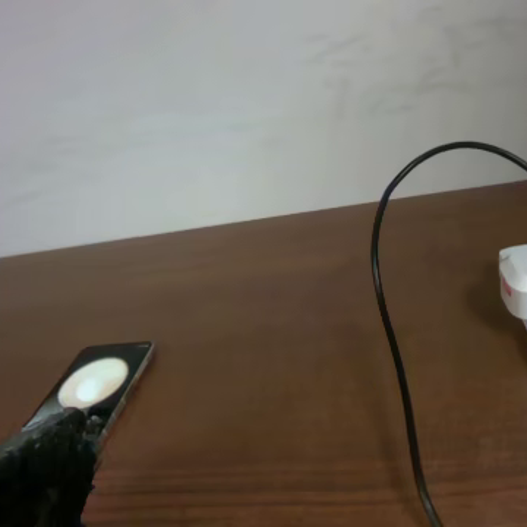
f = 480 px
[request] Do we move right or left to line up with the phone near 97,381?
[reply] left
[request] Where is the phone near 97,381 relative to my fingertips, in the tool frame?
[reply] left 18.5 cm, down 17.7 cm, forward 23.7 cm
